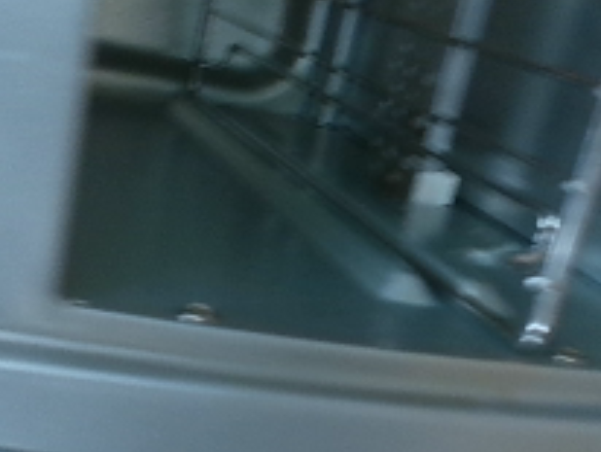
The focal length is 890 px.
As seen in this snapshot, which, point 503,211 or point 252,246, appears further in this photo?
point 503,211

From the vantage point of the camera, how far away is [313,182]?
26.8 centimetres

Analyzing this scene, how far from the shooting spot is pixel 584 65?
0.25 metres

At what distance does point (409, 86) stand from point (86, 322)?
181 mm

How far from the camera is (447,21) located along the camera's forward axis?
0.29 metres

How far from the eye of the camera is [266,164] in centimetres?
27.9

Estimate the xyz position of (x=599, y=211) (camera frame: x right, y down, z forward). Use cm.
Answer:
(8.2, -0.4, 24.3)

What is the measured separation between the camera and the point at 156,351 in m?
0.16

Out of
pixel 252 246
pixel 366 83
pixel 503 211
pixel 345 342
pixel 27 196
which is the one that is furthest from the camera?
pixel 366 83

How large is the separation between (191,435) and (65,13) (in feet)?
0.24

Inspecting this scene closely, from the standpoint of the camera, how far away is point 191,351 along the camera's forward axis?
0.16 m

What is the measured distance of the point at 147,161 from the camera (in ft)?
0.83

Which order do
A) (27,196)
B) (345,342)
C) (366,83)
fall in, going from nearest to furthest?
(27,196)
(345,342)
(366,83)

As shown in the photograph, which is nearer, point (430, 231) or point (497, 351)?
point (497, 351)

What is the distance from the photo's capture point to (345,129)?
1.134ft

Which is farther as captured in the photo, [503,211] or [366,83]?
[366,83]

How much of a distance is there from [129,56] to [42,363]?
211 millimetres

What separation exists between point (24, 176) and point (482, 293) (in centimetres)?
10.7

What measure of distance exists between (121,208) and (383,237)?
0.07 metres

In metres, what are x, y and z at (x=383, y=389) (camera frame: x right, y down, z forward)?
(0.016, 0.031, 0.168)

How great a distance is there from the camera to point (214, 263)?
0.620ft

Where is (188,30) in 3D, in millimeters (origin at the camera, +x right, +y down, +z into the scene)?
(-44, -76, 348)

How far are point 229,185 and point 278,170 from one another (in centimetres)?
2.8
